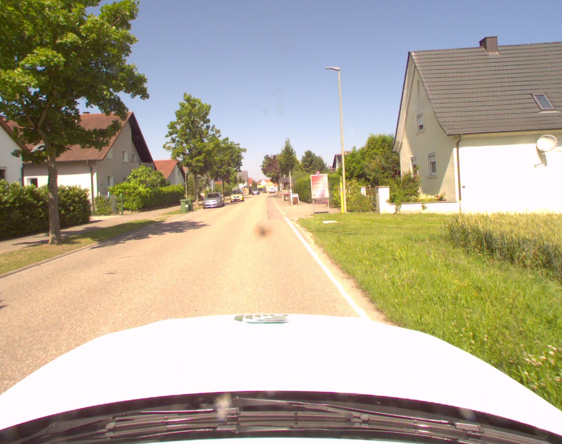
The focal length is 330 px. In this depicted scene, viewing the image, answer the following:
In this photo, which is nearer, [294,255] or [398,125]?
[294,255]

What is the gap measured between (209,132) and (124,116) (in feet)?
70.6

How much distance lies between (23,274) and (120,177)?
1074 inches

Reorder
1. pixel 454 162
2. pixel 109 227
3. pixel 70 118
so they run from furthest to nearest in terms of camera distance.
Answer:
1. pixel 454 162
2. pixel 109 227
3. pixel 70 118

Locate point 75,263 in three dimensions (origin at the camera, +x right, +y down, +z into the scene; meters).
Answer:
(-4.96, 0.97, 7.81)

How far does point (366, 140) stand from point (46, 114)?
85.7 ft

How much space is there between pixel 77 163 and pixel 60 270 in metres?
24.0

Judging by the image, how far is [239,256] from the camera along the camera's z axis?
774 cm

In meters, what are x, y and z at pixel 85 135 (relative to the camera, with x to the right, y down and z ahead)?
(-7.05, -3.03, 11.27)

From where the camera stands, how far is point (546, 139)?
17.8 metres

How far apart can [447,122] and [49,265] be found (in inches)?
747

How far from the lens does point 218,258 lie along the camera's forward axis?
7.58 meters

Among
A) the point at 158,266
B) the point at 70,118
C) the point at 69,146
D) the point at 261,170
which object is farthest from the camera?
the point at 261,170

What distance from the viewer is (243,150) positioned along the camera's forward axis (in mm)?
55084

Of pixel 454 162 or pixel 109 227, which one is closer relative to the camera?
pixel 109 227

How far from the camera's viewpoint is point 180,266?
6.76 metres

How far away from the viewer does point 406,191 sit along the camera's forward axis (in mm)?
18879

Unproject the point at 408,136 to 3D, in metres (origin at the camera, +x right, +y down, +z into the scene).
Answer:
(8.86, -5.93, 23.67)

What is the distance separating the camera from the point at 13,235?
1312cm

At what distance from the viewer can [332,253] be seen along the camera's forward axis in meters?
7.59

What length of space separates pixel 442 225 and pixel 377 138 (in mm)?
23410

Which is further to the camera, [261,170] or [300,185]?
[261,170]

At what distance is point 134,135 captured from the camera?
1381 inches
